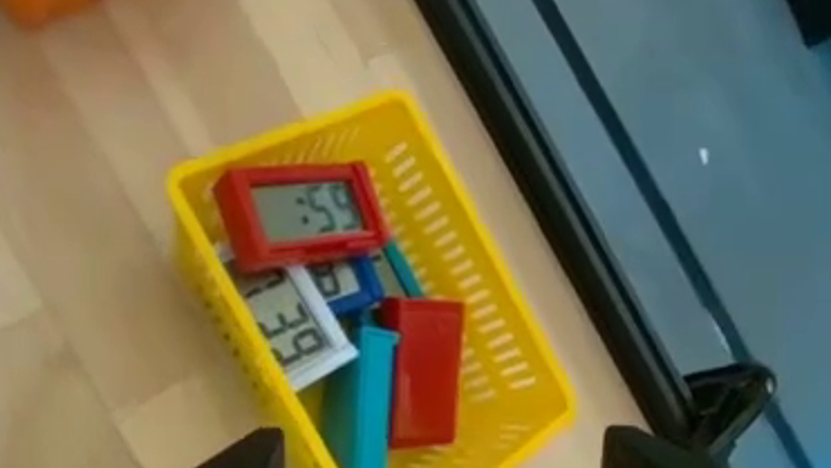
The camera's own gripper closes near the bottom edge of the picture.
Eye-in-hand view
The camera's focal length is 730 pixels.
how far r the fingers from the yellow bin at (460,395)
Report lengths in cm.
22.9
